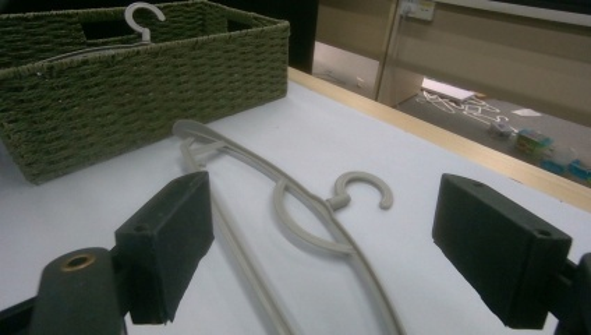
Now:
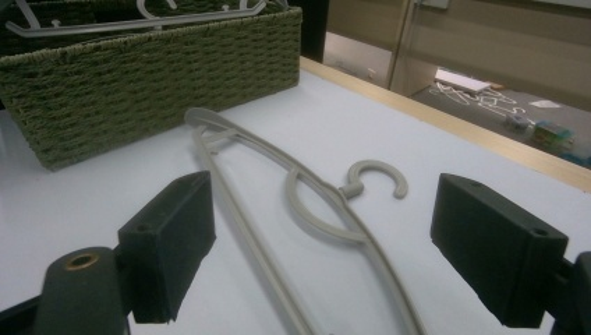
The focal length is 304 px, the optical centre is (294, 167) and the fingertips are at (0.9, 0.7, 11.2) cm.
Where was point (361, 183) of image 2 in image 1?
[348, 195]
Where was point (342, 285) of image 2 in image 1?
[328, 297]
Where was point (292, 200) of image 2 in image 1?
[279, 212]
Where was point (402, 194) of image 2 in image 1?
[387, 205]
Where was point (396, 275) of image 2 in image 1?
[381, 286]
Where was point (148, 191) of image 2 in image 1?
[135, 204]
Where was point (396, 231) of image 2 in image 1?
[382, 241]
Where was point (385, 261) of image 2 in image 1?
[370, 272]
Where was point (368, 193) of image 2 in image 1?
[354, 204]
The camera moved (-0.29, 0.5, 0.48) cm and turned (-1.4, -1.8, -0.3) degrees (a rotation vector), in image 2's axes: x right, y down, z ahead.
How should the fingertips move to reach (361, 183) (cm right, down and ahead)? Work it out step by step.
Same point in image 1: (348, 195)
Lens distortion: small
Corrected for the turn = (348, 195) rotated by (1.4, 1.8, 0.3) degrees = (358, 188)
Parallax in y = 188 - 183 = 5 px, too small to triangulate
Estimated depth ≈ 31.2 cm
Right of the camera = (x - centre x) · depth / focal length = (361 - 294) · 31.2 / 304 = 6.9 cm
Down from the camera = (y - centre y) · depth / focal length = (183 - 167) · 31.2 / 304 = 1.6 cm
Offset = (right, down, depth) - fingertips = (6.9, 1.6, 31.2) - (0.9, 0.7, 11.2) = (6.0, 0.9, 20.0) cm
Is that point where the fingertips would close? no
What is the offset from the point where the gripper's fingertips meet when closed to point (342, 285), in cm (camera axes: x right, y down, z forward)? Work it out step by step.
Same point in image 1: (328, 297)
Lens distortion: small
Corrected for the turn = (328, 297) rotated by (1.4, 1.8, 0.3) degrees = (337, 289)
Parallax in x = 337 - 342 = -5 px, too small to triangulate
Estimated depth ≈ 23.4 cm
Right of the camera = (x - centre x) · depth / focal length = (342 - 294) · 23.4 / 304 = 3.7 cm
Down from the camera = (y - centre y) · depth / focal length = (285 - 167) · 23.4 / 304 = 9.1 cm
Offset = (right, down, depth) - fingertips = (3.7, 9.1, 23.4) - (0.9, 0.7, 11.2) = (2.8, 8.4, 12.2) cm
Is that point where the fingertips would close? no
